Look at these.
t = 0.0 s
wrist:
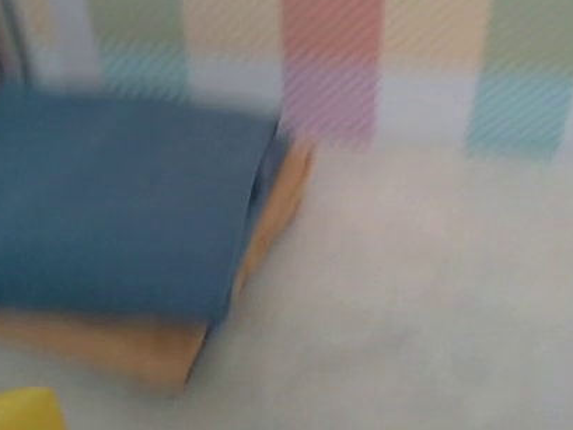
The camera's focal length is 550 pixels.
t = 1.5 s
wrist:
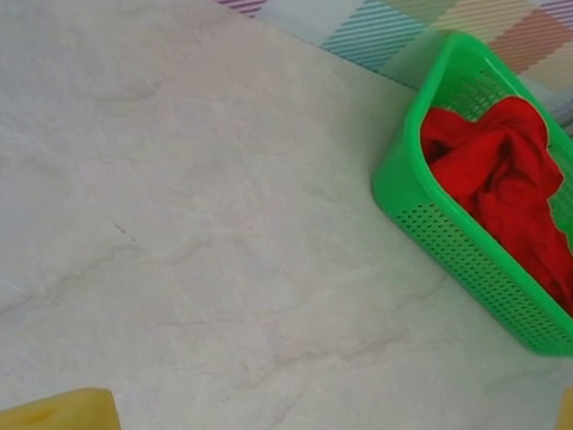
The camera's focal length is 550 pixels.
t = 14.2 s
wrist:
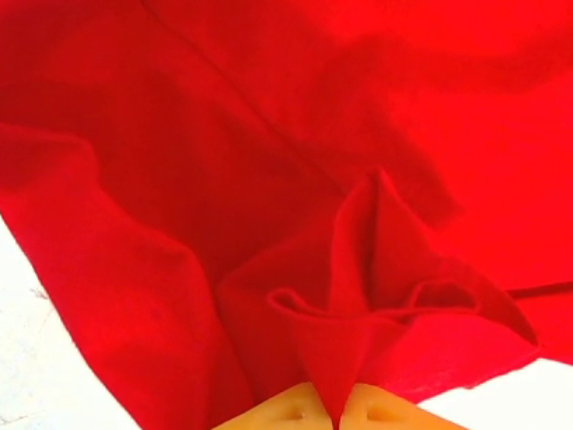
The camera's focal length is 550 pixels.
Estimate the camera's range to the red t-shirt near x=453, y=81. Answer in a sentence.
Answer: It's 6.4 inches away.
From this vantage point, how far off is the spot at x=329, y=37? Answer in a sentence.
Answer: It's roughly 6.0 inches from the lens.
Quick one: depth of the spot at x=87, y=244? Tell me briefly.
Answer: Approximately 5.8 inches.
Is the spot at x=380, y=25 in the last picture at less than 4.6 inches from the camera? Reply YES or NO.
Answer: NO
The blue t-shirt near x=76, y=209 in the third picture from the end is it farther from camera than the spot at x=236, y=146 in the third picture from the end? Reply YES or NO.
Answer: NO
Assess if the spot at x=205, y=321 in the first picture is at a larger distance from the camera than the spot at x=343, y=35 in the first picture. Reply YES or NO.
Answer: NO
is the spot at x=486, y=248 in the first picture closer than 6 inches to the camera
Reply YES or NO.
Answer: NO
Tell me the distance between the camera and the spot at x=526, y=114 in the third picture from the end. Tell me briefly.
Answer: 19.0 inches from the camera.
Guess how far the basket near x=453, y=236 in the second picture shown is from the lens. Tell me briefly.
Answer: Estimated at 20.1 inches.
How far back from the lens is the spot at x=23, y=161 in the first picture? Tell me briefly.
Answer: Depth: 14.2 inches.
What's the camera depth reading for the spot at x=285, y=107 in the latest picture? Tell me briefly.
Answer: Roughly 6.2 inches from the viewpoint.
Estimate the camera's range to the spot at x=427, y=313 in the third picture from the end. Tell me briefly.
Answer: 13.7 inches, roughly.
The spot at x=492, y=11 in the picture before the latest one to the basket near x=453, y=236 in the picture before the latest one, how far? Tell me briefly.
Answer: Roughly 10.5 inches.
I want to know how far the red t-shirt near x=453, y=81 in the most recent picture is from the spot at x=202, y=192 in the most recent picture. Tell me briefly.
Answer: Just about 3.2 inches.
